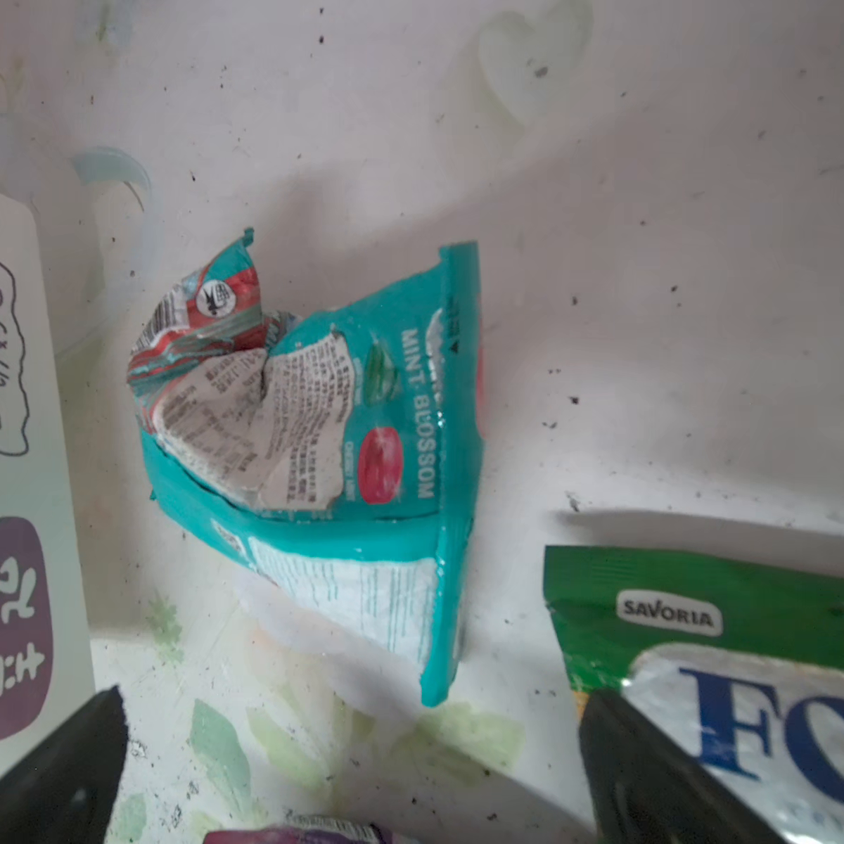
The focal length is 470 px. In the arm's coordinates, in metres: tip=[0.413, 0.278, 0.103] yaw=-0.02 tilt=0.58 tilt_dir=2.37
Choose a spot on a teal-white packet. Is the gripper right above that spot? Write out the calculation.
Teal-white packet: at (320, 452)
Going straight down, the gripper lands at: (422, 616)
Offset right in the picture ≈ -0.020 m
Offset up in the picture ≈ 0.047 m
Picture right, in the arm's axes = (cos(yaw), sin(yaw)) = (cos(-0.02), sin(-0.02)) = (1.000, -0.020)
Picture up, in the arm's axes = (-sin(yaw), cos(yaw)) = (0.020, 1.000)
Move = offset right × picture right + offset up × picture up = -0.020 × (1.000, -0.020) + 0.047 × (0.020, 1.000) = (-0.019, 0.047) m
Target = tip + move = (0.413, 0.278) + (-0.019, 0.047) = (0.394, 0.325) m
Length of the move = √((-0.019)² + 0.047²) = 0.051 m
Lined up (within 0.02 m)? 0.051 ≥ 0.02, so no
